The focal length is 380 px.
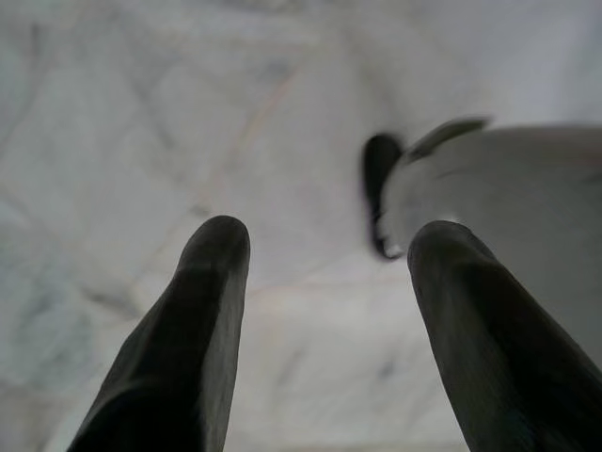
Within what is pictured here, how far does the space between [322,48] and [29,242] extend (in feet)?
2.403

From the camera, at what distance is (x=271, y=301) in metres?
0.646

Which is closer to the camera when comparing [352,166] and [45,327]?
[352,166]

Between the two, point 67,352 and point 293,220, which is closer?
point 293,220

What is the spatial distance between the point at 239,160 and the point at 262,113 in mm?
82

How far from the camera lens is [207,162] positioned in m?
0.615

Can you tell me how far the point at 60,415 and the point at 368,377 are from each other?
0.692 meters

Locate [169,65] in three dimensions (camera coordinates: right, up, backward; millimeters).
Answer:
(-215, 256, -594)

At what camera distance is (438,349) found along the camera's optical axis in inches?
3.44

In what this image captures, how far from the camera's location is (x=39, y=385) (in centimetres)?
83.5

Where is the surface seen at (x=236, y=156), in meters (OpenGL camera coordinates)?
(-0.111, 0.114, -0.606)

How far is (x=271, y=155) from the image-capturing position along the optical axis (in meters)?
0.600

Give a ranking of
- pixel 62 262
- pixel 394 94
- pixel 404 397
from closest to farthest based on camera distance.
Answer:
pixel 394 94 → pixel 404 397 → pixel 62 262

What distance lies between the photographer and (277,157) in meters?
0.599

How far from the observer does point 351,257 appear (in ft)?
2.016

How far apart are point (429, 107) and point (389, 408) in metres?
0.508

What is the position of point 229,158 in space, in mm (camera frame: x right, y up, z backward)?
(-122, 111, -608)

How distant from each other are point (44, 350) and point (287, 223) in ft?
2.102

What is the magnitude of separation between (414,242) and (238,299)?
4.9 centimetres

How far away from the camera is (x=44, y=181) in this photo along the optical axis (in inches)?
30.69

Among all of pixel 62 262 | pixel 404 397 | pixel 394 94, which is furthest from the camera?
pixel 62 262

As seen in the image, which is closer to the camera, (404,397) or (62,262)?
(404,397)

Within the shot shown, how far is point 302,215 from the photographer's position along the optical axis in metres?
0.611
